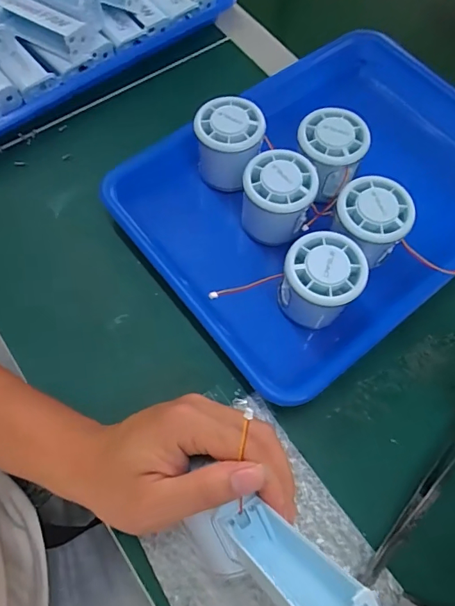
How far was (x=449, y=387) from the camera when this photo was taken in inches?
13.60

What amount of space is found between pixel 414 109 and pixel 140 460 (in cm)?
45.9

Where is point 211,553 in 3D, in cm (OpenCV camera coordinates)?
(-0.9, 14.3, 25.8)

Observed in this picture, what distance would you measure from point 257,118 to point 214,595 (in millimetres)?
353

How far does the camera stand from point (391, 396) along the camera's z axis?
34.4 cm

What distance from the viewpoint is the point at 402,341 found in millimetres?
361

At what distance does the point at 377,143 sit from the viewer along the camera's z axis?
0.52m

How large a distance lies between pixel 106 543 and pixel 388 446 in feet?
0.92

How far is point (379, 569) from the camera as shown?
0.964 ft

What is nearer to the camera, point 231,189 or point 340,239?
point 340,239

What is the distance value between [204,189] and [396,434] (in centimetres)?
25.9

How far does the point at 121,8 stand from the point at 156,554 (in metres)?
0.49

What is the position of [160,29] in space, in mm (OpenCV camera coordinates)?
(-69, -284, 470)

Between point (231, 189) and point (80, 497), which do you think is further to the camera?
point (231, 189)

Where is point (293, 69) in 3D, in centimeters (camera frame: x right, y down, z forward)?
(6.6, -23.2, 45.0)

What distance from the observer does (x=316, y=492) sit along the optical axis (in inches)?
12.18

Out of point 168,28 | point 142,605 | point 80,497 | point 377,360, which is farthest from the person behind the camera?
point 168,28

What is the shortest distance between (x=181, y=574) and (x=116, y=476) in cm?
9.2

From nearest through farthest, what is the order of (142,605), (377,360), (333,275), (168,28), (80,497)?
(80,497)
(333,275)
(377,360)
(142,605)
(168,28)

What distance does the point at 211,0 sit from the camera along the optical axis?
0.49 meters

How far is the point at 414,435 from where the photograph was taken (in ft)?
1.09

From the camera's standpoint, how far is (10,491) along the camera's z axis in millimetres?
397

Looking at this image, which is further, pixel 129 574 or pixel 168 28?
pixel 168 28
